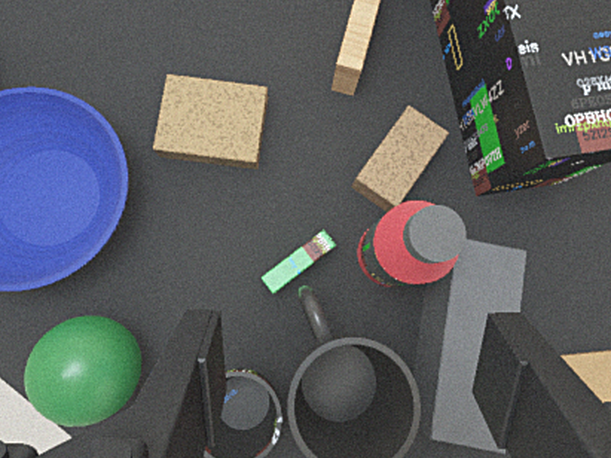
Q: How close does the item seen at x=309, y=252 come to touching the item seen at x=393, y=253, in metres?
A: 0.019 m
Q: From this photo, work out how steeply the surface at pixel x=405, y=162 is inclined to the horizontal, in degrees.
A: 0 deg
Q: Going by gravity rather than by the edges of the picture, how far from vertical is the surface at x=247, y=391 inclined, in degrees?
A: 90 deg
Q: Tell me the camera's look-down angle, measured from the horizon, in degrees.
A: 81 deg
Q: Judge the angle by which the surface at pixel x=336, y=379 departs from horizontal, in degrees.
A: 0 deg
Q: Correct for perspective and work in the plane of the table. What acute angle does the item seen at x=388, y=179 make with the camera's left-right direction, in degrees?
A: 54 deg
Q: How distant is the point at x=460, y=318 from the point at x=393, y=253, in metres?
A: 0.069 m
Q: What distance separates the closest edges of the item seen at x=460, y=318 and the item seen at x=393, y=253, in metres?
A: 0.006 m
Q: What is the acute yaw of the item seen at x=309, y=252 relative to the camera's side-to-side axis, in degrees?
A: 38 deg
